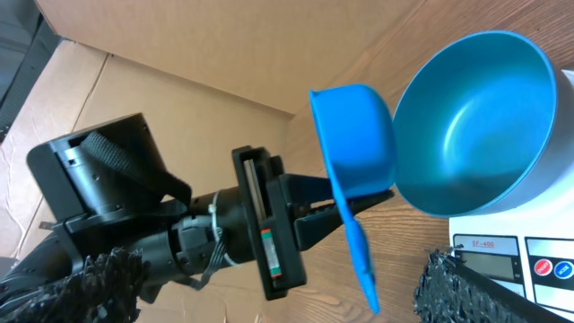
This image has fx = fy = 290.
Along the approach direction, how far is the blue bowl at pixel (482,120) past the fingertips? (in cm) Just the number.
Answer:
21.9
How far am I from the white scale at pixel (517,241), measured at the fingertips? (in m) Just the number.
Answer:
0.273
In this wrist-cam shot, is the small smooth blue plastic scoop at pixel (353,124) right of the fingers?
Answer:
yes
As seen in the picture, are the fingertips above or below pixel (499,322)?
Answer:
above
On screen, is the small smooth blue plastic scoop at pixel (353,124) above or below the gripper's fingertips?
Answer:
above
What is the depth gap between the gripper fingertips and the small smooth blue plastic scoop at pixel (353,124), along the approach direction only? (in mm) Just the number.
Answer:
106
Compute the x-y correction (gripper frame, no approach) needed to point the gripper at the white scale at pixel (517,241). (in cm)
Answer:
21.1 right / 10.5 down
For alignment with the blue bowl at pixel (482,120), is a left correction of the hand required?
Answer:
no
